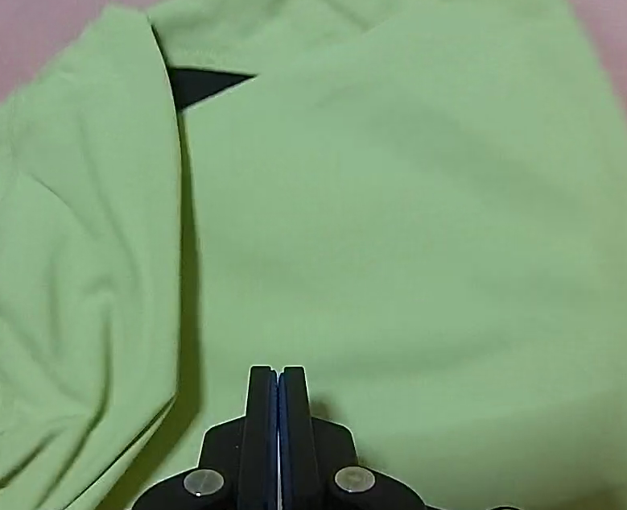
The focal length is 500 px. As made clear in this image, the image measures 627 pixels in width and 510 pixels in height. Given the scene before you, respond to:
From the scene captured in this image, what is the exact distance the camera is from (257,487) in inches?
3.40

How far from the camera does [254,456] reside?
9.6cm

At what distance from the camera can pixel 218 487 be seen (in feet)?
0.272

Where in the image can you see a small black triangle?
(202, 85)

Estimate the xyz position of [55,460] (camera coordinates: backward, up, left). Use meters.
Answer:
(-0.153, -0.076, 0.092)

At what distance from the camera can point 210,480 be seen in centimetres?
8.4

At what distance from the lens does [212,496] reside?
0.265ft

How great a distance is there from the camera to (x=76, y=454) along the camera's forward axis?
0.497 ft

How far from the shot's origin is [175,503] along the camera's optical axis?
3.07 inches

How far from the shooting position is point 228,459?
0.320 feet

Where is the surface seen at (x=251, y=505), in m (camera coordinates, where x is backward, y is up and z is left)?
(-0.082, -0.046, 0.010)
